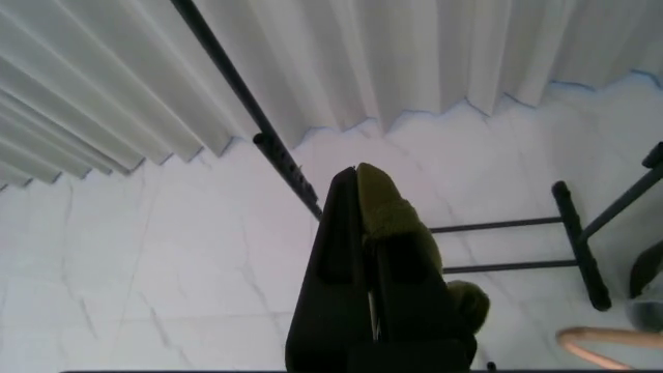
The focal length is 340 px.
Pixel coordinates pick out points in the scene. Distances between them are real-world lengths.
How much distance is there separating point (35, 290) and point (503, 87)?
2210 mm

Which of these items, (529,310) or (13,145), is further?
(13,145)

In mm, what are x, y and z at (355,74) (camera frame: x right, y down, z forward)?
(95, -428, 1255)

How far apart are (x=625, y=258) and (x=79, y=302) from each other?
2045 millimetres

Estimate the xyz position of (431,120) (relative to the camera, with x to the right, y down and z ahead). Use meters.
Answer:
(0.424, -0.282, 1.403)

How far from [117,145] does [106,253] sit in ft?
1.668

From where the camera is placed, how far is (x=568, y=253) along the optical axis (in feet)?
3.420

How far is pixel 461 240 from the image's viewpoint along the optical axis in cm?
114.6

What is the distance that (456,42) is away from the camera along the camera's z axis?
111.9 cm

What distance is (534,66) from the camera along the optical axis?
3.815 ft

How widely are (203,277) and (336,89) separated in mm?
913

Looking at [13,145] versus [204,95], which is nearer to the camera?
[204,95]

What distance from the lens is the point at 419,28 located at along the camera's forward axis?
1073mm

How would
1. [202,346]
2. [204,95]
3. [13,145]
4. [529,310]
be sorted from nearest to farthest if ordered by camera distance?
[529,310], [202,346], [204,95], [13,145]

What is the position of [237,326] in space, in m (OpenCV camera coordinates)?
(-0.337, 0.506, 1.209)

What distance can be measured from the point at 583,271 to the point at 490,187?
0.379 m

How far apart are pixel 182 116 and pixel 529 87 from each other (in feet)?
4.468

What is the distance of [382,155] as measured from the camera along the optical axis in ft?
4.543

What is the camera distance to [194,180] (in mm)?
1591

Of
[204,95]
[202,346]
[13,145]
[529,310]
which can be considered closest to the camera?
[529,310]

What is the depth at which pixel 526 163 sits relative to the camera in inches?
47.78

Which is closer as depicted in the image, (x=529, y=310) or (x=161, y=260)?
(x=529, y=310)

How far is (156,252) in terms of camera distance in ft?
4.774
